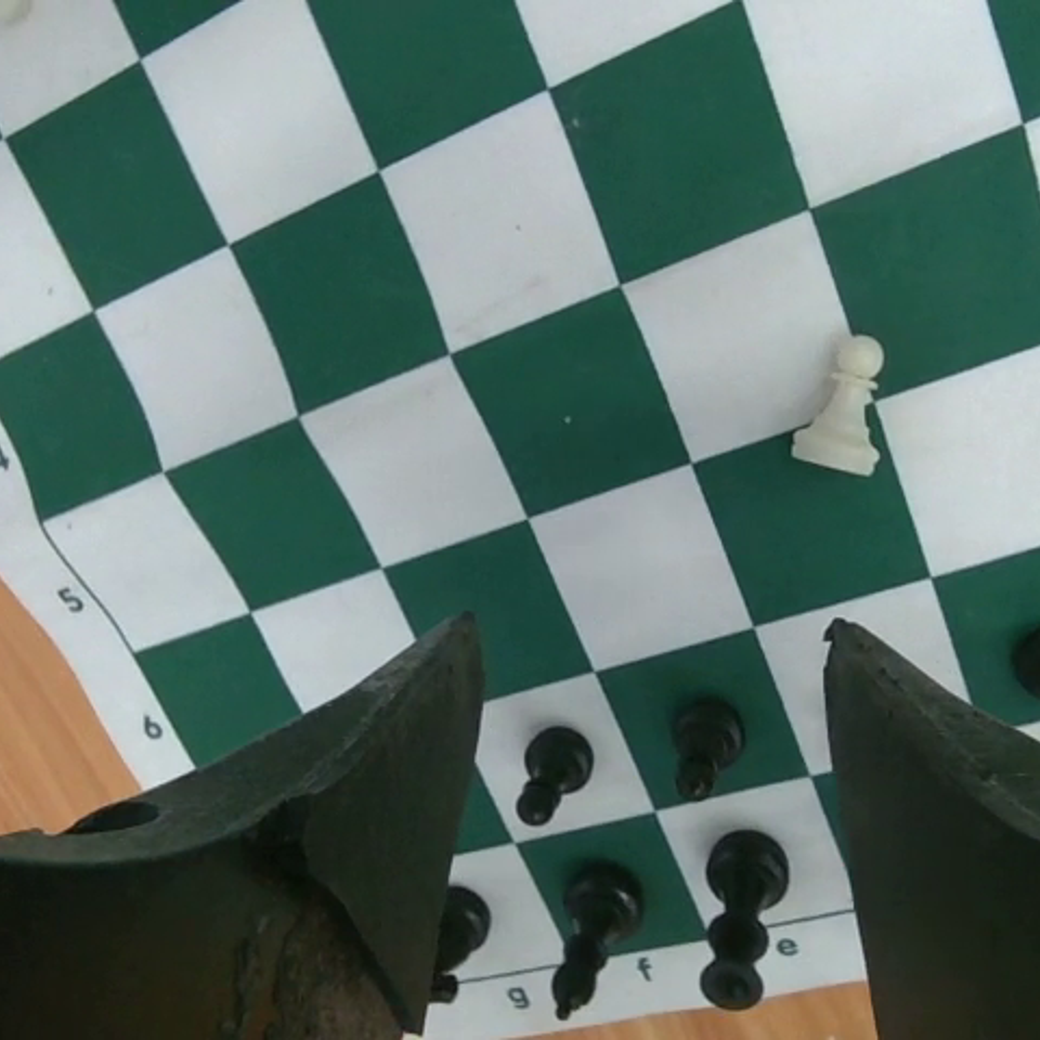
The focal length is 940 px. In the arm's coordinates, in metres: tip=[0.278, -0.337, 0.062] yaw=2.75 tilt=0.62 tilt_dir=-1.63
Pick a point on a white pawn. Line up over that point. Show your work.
White pawn: at (833, 445)
Spot straight below the gripper: (705, 549)
Error right in the picture ~ 0.024 m
Error up in the picture ~ 0.025 m
Picture right, in the arm's axes = (cos(yaw), sin(yaw)) = (cos(2.75), sin(2.75)) = (-0.924, 0.382)
Picture up, in the arm's axes = (-sin(yaw), cos(yaw)) = (-0.382, -0.924)
Move = error right * picture right + error up * picture up = 0.024 * (-0.924, 0.382) + 0.025 * (-0.382, -0.924) = (-0.032, -0.014) m
Target = tip + move = (0.278, -0.337) + (-0.032, -0.014) = (0.246, -0.351) m
Length of the move = sqrt((-0.032)**2 + (-0.014)**2) = 0.035 m
Already lined up (within 0.02 m)? 0.035 >= 0.02, so no
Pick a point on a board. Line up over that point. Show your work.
Board: at (360, 293)
Spot straight below the gripper: (705, 549)
Error right in the picture ~ -0.071 m
Error up in the picture ~ 0.049 m
Picture right, in the arm's axes = (cos(yaw), sin(yaw)) = (cos(2.75), sin(2.75)) = (-0.924, 0.382)
Picture up, in the arm's axes = (-sin(yaw), cos(yaw)) = (-0.382, -0.924)
Move = error right * picture right + error up * picture up = -0.071 * (-0.924, 0.382) + 0.049 * (-0.382, -0.924) = (0.047, -0.072) m
Target = tip + move = (0.278, -0.337) + (0.047, -0.072) = (0.325, -0.409) m
Length of the move = sqrt(0.047**2 + (-0.072)**2) = 0.086 m
Already lined up (within 0.02 m)? 0.086 >= 0.02, so no
